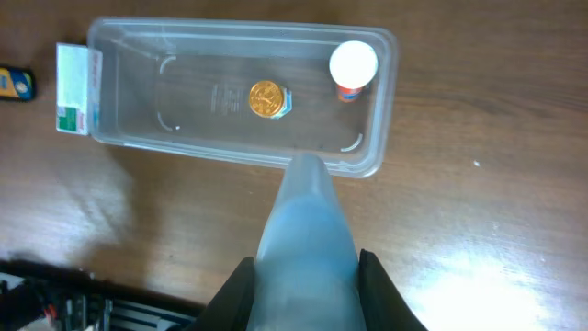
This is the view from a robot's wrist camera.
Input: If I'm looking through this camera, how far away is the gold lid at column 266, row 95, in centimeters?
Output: 33.5 cm
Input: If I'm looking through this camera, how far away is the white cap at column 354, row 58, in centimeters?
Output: 23.2 cm
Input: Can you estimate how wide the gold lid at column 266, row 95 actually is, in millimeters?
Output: 41 mm
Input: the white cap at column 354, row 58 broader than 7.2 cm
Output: no
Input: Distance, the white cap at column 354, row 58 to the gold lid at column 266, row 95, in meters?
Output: 0.129 m
